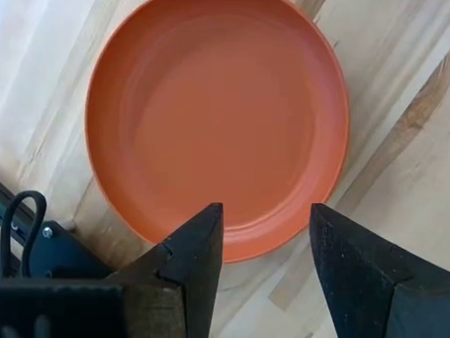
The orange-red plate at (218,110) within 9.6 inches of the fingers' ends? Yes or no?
Yes.
